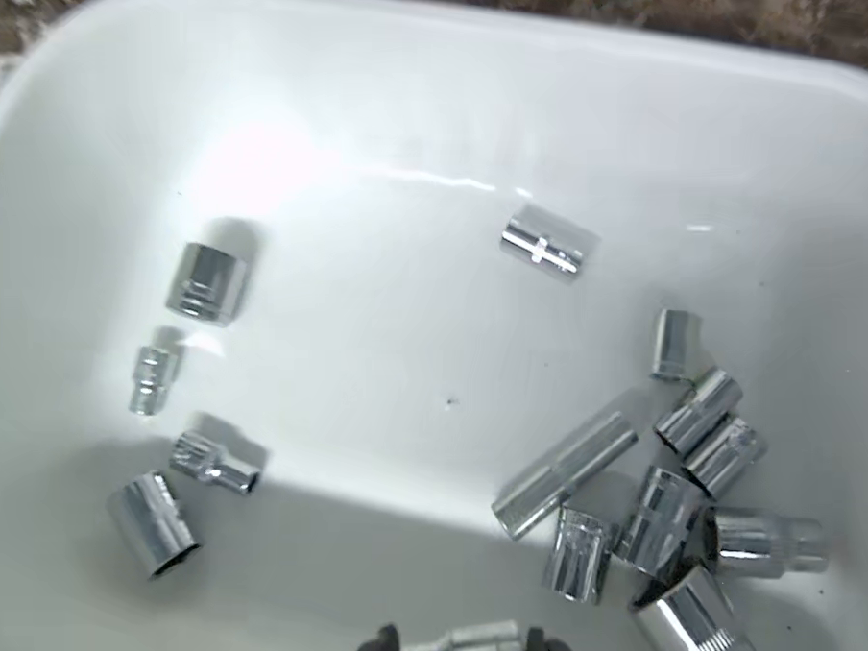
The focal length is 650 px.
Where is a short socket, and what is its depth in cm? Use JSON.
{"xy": [716, 394], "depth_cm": 18.7}
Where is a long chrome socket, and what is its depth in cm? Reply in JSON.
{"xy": [685, 614], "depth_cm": 16.8}
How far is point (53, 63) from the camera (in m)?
0.17
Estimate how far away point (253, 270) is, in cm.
21.7
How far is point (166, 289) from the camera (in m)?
0.22
